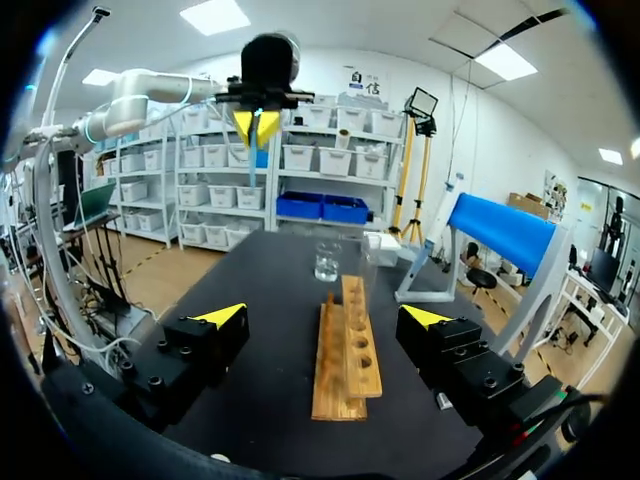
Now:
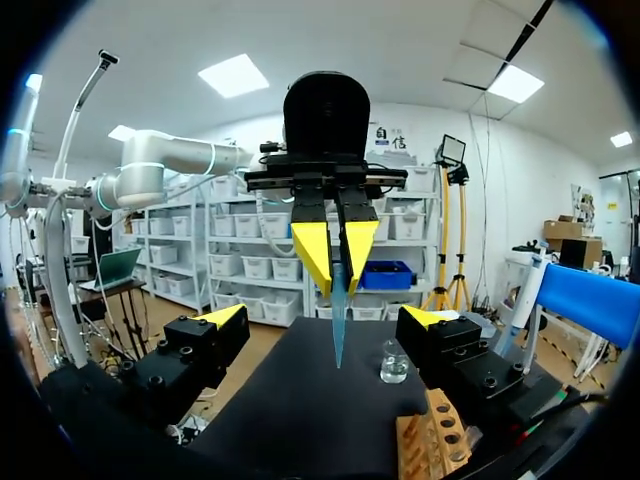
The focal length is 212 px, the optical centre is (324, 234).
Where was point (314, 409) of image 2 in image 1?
[257, 293]
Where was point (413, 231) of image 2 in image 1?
[373, 171]
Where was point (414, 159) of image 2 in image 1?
[385, 105]
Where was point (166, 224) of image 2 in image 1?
[137, 160]
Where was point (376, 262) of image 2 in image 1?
[336, 197]
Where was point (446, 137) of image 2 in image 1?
[418, 90]
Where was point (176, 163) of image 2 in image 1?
[159, 95]
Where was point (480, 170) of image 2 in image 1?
[451, 129]
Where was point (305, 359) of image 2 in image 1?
[255, 259]
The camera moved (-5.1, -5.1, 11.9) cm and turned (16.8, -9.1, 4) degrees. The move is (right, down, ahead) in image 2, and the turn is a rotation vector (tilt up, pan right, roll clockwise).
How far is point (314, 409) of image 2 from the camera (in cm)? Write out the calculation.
Match in image 1: (257, 293)
Lens distortion: too large to triangulate
Estimated depth ≈ 28.3 cm
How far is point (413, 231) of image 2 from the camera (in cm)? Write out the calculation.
Match in image 1: (373, 171)
Lens distortion: small
Corrected for the turn = (373, 171) rotated by (-16.8, 9.1, -4) degrees = (405, 229)
Shift in x = 405 - 413 = -8 px, too small to triangulate
Estimated depth ≈ 170.8 cm
